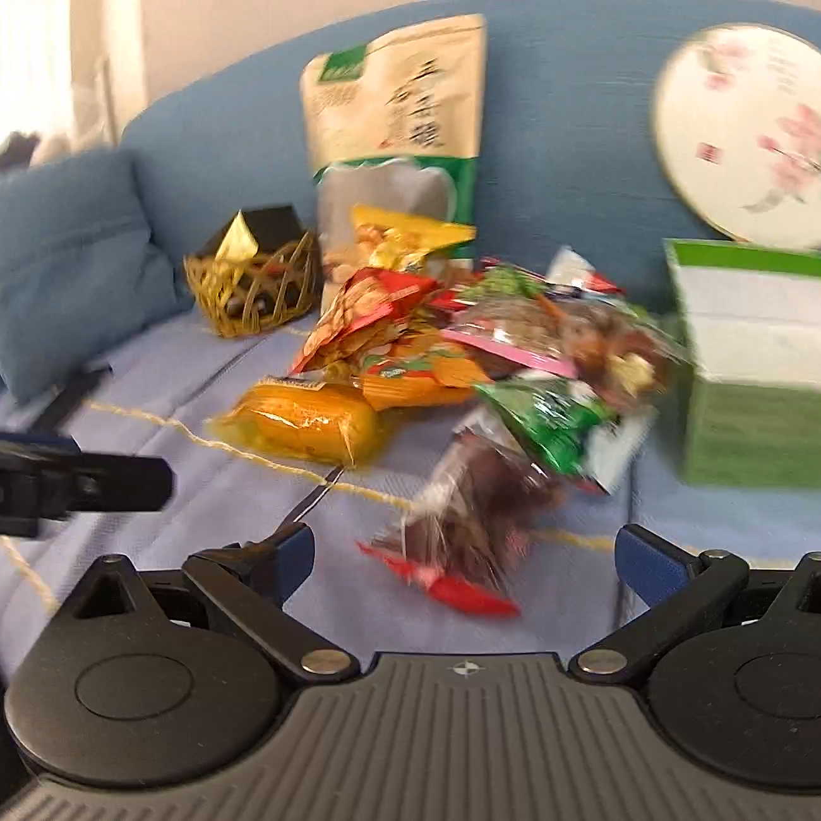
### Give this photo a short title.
Gripper facing snacks on a blue sofa

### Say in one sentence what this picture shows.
A robotic gripper faces a pile of colorful packaged snacks on a blue couch, with a wicker basket, a tall beige pouch and a green-and-white box around them.

### Estimate the object seen at [307, 424]'s real width, not how big it looks in the image. In millimeters, please. Answer in a sentence.
To grasp the object seen at [307, 424], the gripper must open about 43 millimetres.

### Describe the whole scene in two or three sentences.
A heap of shiny snack packets in red, orange, green and clear plastic lies on a bluish sofa seat marked with yellow and dark lines. Behind and beside the heap are a small wicker basket, a tall beige and green pouch, an open green-and-white box and a round white disc with pink flowers. A blue cushion sits on the left, and the black and grey jaws of a gripper fill the bottom of the view.

